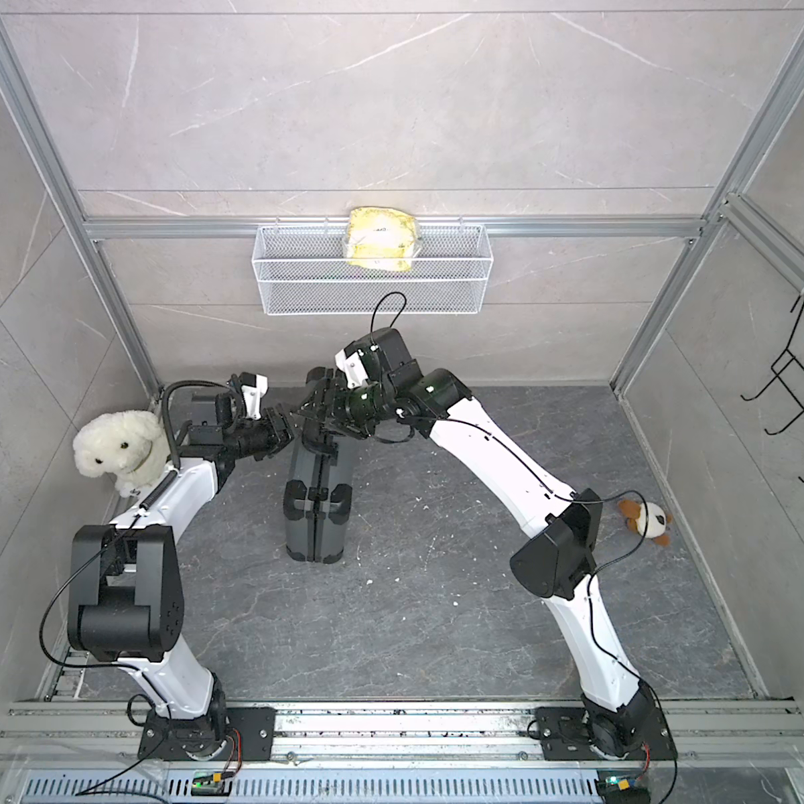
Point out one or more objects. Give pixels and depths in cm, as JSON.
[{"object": "white wire mesh basket", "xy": [295, 269], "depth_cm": 91.8}, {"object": "yellow cloth bundle", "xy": [379, 237], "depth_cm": 87.1}, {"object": "aluminium base rail", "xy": [31, 735], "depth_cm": 76.6}]
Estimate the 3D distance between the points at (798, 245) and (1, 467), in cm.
129.5
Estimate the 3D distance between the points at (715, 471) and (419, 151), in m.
0.836
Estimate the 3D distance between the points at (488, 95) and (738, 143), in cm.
44.9
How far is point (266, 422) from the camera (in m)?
0.809
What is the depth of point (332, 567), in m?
0.929
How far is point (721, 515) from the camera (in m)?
0.954
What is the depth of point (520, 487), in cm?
56.9
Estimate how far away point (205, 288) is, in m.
1.058
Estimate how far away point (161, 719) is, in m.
0.633
